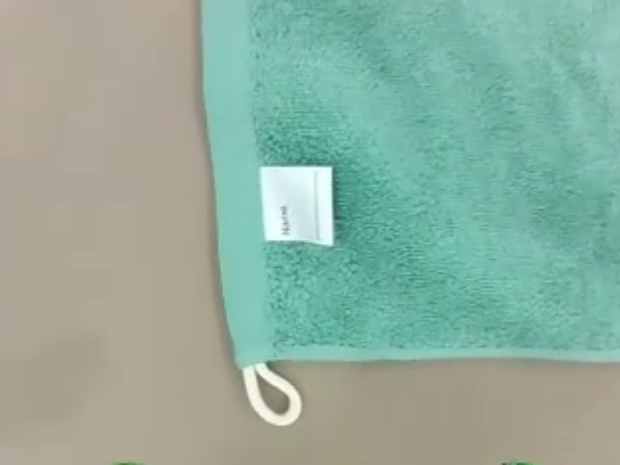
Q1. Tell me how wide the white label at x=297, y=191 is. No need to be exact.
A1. 3 cm

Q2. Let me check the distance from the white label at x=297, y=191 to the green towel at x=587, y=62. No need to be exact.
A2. 13 cm

